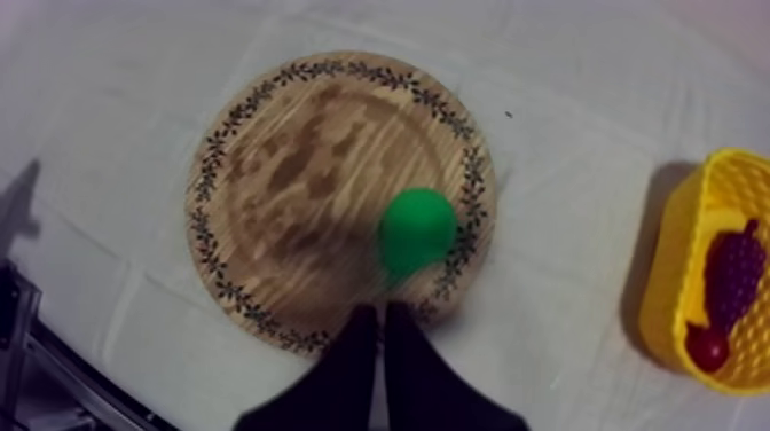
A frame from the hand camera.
Operator: To slide the grapes @ (733, 269) away from the pear, which way do I push it, right or left, from the camera's view?
Robot: Right
Operator: To slide the pear toward the small red fruit @ (707, 346), which way should I push it, right or left, from the camera's view?
Robot: Right
Operator: If the grapes @ (733, 269) were pushed a little toward the left edge of the frame, would it get farther from the centre?
Robot: No
Operator: With a gradient filter shading the upper part of the frame, which of the small red fruit @ (707, 346) or the pear receives heavier shading?
Robot: The pear
